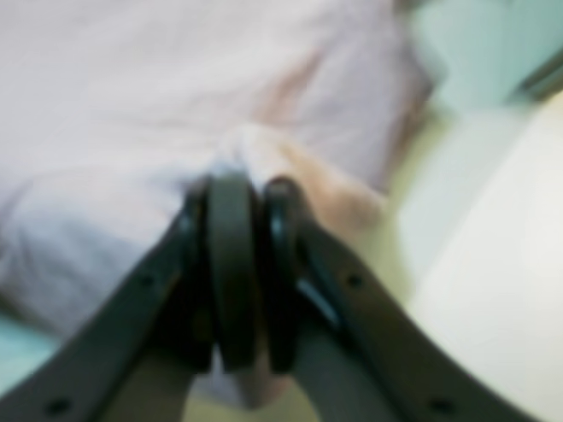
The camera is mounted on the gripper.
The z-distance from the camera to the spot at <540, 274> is 324 mm.
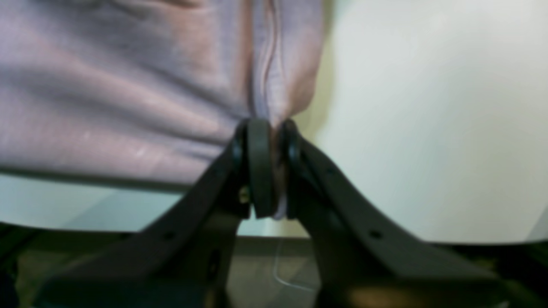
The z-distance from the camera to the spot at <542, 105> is 153 mm.
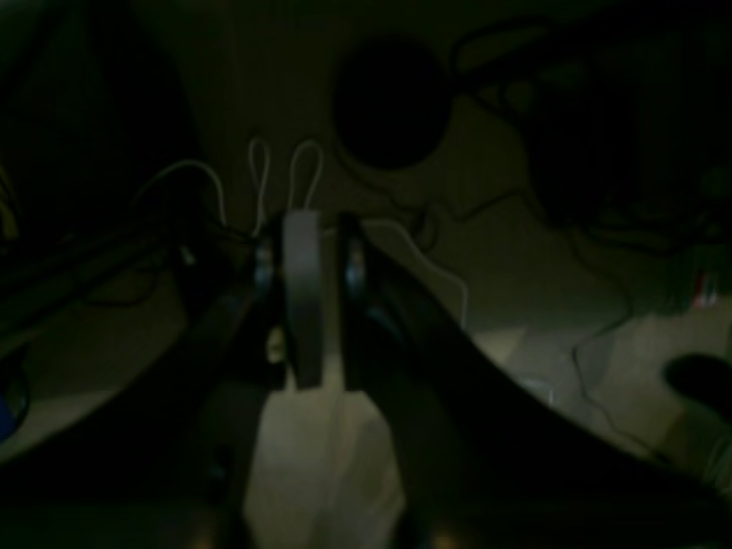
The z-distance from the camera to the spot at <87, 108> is 432 mm.
